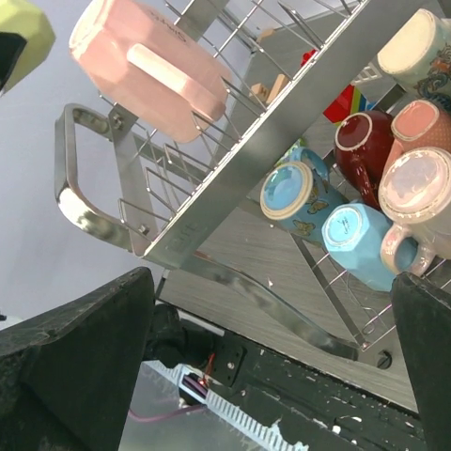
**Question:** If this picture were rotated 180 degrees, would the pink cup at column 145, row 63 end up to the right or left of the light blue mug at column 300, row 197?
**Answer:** right

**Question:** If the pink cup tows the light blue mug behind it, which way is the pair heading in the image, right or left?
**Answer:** left

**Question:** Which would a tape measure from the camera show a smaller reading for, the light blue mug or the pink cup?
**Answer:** the pink cup

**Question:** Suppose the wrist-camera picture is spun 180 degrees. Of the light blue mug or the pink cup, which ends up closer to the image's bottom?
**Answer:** the pink cup

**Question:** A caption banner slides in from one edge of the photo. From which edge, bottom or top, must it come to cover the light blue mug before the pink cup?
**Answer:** bottom

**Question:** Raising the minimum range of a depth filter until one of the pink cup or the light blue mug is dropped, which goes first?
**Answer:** the pink cup

